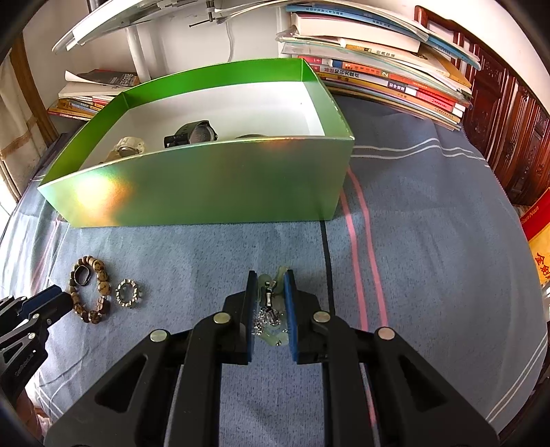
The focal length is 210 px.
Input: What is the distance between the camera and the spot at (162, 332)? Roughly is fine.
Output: 7 cm
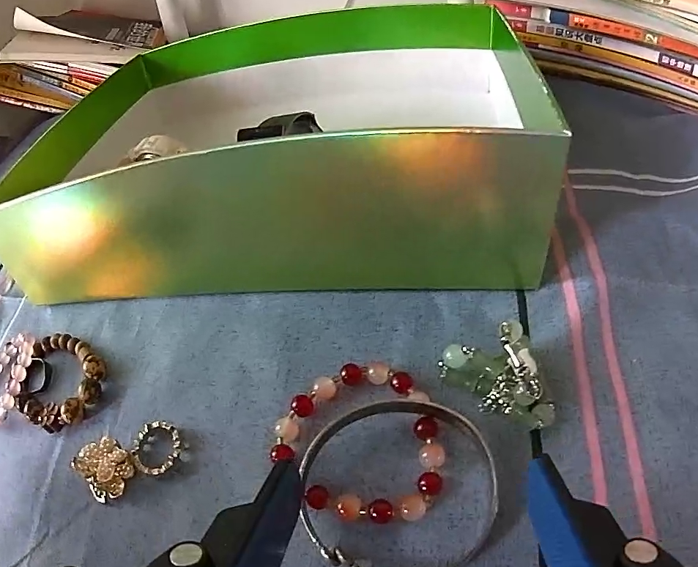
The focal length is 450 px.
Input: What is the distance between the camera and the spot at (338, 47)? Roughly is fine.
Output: 30 cm
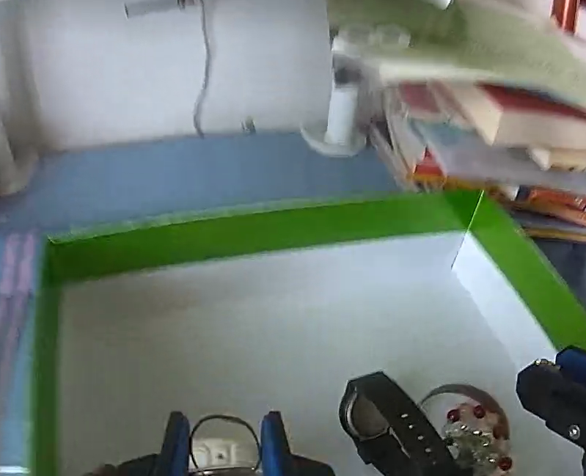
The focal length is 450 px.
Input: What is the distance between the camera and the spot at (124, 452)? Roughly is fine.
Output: 20 cm
